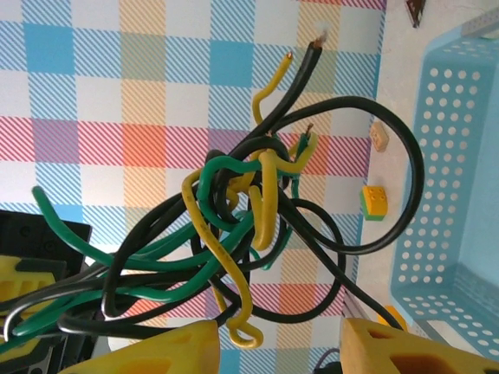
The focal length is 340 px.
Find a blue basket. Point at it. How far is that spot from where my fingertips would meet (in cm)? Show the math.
Where the fingertips would meet: at (278, 337), depth ≈ 9.3 cm
Blue basket: at (474, 266), depth ≈ 38.3 cm
Forward = object depth - fingertip depth = 38.3 - 9.3 = 29.0 cm
Right of the fingertips ≈ 22.7 cm
Down from the fingertips ≈ 3.0 cm
Distance = √(forward² + right² + down²) = √(29.0² + 22.7² + 3.0²) = 36.9 cm
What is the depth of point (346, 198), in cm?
77.7
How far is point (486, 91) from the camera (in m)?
0.37
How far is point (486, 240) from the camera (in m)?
0.37
